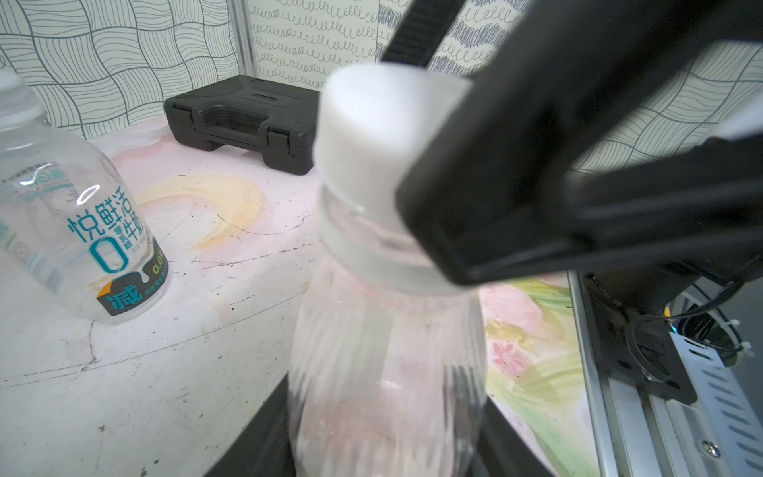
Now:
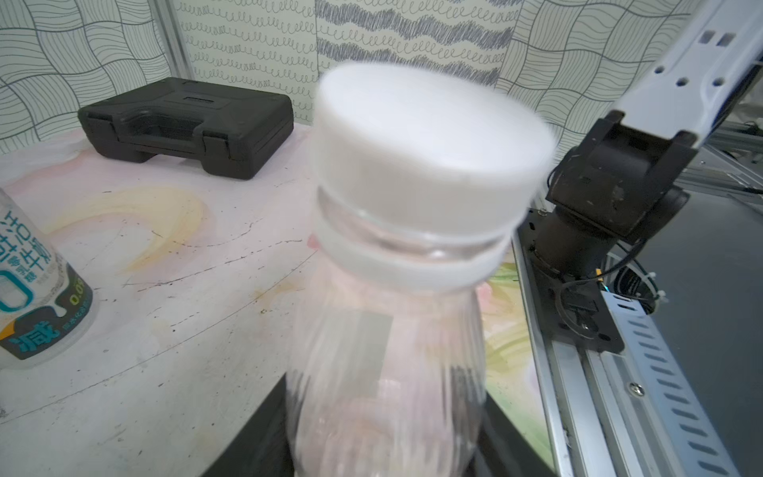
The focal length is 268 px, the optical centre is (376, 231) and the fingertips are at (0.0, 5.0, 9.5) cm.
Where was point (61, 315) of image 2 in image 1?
[145, 281]
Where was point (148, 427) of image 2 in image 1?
[208, 394]
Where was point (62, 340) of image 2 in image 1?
[143, 303]
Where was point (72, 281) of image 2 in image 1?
[155, 252]
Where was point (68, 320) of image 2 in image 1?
[149, 286]
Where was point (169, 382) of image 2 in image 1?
[227, 356]
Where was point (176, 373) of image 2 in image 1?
[233, 349]
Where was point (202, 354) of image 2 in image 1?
[256, 334]
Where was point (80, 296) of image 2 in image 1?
[160, 267]
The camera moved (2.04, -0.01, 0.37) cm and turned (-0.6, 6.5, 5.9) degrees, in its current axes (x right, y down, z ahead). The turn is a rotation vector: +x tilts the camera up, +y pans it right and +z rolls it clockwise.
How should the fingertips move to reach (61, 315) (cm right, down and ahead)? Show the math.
Same point in image 1: (145, 281)
Lens distortion: small
With the camera's turn undone = (145, 281) rotated by (0.6, -6.5, -5.9) degrees = (94, 311)
Parallax in x = 94 - 61 = 33 px
Pixels from centre = 94 - 376 = -282 px
Depth = (focal length · move right - pixels from centre · move ahead) / parallax = (268 · 2.04 - (-282) · 0.37) / 33 = (546.72 - (-104.34)) / 33 = 651.06 / 33 = 19.7 cm
Right of the camera ≈ -23.2 cm
Down from the camera ≈ 5.8 cm
Offset = (right, down, depth) - fingertips = (-23.2, 5.8, 19.7) - (0.0, 5.0, 9.5) = (-23.2, 0.8, 10.2) cm
Between the fingers? no
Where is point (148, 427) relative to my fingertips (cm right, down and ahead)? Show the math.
Same point in image 1: (208, 394)
Lens distortion: small
With the camera's turn undone = (208, 394) rotated by (0.6, -6.5, -5.9) degrees = (183, 422)
Parallax in x = 183 - 148 = 35 px
Pixels from centre = 183 - 376 = -193 px
Depth = (focal length · move right - pixels from centre · move ahead) / parallax = (268 · 2.04 - (-193) · 0.37) / 35 = (546.72 - (-71.41)) / 35 = 618.13 / 35 = 17.7 cm
Right of the camera ≈ -15.1 cm
Down from the camera ≈ 12.2 cm
Offset = (right, down, depth) - fingertips = (-15.1, 12.2, 17.7) - (0.0, 5.0, 9.5) = (-15.1, 7.2, 8.2) cm
Between the fingers? no
